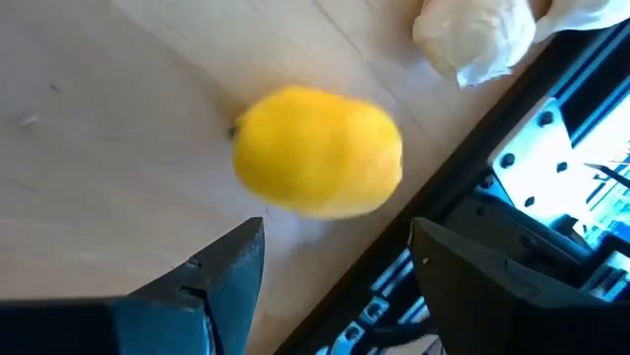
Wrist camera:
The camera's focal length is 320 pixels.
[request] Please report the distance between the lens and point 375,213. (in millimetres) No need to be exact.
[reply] It's about 187 mm away.
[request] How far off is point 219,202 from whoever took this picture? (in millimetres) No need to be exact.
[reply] It's about 145 mm away.
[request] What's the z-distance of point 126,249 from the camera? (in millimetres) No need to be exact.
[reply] Roughly 138 mm from the viewpoint.
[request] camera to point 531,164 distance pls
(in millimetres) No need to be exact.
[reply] The camera is 183 mm from point 531,164.
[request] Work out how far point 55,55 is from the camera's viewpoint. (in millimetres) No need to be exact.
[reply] Somewhere near 98 mm.
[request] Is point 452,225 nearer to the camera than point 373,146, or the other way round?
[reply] Point 373,146 is the nearer one.
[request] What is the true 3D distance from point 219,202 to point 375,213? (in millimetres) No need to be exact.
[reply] My estimate is 90 mm.
